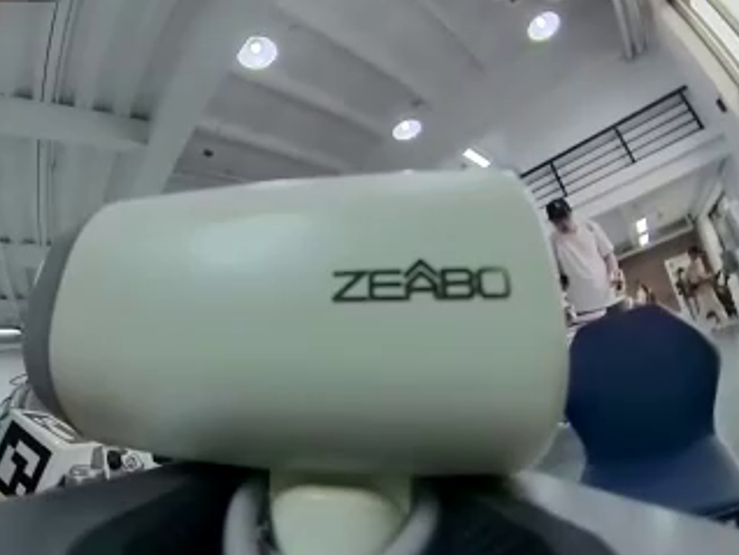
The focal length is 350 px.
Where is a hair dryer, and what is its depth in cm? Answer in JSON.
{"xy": [312, 326], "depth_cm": 6.5}
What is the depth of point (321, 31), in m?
4.748
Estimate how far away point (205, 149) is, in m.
6.088
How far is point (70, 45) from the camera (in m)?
1.317
